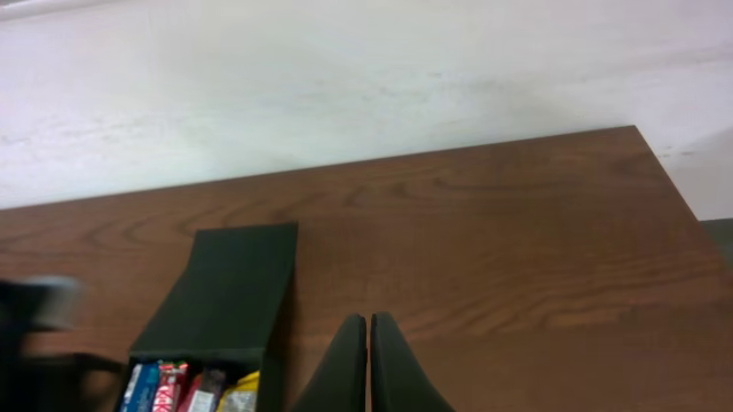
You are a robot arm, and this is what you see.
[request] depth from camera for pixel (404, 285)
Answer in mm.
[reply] Around 589 mm
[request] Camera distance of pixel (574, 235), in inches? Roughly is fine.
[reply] Around 23 in
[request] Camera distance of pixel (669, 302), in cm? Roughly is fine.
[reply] Around 52 cm
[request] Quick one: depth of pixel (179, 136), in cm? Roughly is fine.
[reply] Around 70 cm
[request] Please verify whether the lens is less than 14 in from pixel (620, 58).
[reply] Nope
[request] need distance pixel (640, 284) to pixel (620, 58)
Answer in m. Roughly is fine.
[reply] Around 0.36 m
